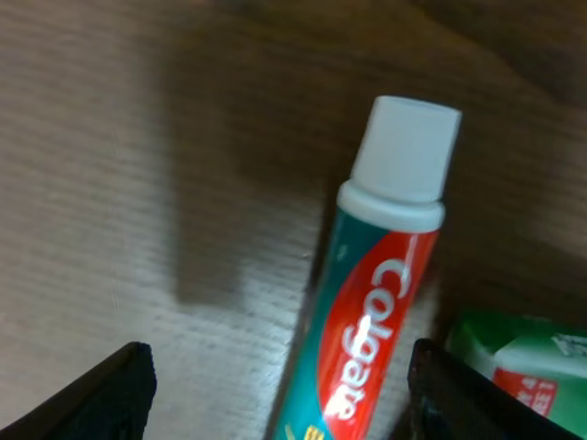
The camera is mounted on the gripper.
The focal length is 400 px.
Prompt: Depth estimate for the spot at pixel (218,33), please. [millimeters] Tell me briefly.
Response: Close to 86 mm.

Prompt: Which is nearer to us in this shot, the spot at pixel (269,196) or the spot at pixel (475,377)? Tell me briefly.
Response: The spot at pixel (475,377), I think.

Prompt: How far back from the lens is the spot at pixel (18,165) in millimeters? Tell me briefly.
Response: About 97 mm from the camera.

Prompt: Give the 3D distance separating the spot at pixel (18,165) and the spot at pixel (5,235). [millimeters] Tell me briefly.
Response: roughly 22 mm

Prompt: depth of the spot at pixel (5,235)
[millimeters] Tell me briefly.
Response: About 104 mm from the camera.

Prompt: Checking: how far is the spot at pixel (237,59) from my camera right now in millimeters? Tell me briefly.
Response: It's roughly 87 mm from the lens.

